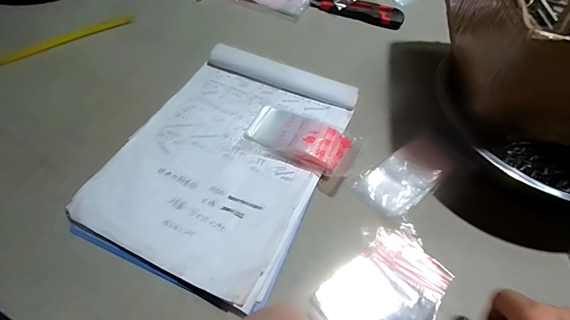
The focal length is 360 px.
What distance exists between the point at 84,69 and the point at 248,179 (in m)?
0.310

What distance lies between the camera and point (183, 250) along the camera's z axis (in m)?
0.340

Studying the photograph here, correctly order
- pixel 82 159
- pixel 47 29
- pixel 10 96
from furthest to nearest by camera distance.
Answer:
pixel 47 29 > pixel 10 96 > pixel 82 159

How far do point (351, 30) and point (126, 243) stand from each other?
460 millimetres

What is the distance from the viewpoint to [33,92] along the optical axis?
459 mm

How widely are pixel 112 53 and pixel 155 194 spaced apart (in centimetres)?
28.1

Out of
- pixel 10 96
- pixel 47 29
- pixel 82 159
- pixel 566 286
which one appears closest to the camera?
pixel 566 286

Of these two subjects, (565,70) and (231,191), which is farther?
(231,191)

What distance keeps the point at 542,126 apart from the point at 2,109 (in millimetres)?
624

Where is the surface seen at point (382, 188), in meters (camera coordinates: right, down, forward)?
(0.106, 0.031, 0.396)

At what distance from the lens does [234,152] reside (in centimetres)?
41.4

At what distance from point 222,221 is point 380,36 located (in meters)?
0.400

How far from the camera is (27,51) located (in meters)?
0.474

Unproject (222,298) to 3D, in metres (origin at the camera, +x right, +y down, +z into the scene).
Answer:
(-0.054, 0.120, 0.306)

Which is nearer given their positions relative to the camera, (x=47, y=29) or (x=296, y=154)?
(x=296, y=154)

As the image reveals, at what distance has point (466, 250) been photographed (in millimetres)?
383

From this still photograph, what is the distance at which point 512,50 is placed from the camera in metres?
0.309

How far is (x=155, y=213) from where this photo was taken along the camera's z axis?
35.6cm

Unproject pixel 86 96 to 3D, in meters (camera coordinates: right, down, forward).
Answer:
(-0.271, -0.087, 0.471)

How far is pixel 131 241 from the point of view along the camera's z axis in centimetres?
33.9

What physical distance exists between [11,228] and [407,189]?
0.408 meters

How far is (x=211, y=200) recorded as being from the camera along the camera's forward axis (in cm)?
37.5

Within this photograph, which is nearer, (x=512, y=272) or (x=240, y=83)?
(x=512, y=272)
